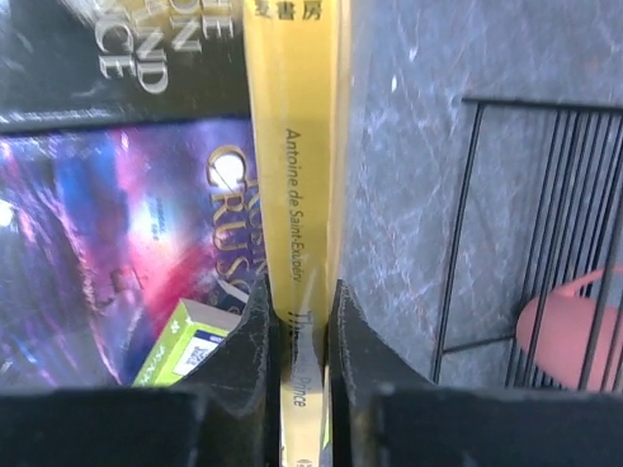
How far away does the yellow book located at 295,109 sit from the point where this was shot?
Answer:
7.9 cm
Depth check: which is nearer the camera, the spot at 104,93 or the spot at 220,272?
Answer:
the spot at 104,93
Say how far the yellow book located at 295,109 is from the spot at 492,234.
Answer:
38.7 cm
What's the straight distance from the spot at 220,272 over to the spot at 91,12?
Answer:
15.4 cm
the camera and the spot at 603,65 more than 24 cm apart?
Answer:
yep
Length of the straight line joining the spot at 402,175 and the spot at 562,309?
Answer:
19.2 cm
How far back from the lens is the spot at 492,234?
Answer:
43.0 cm
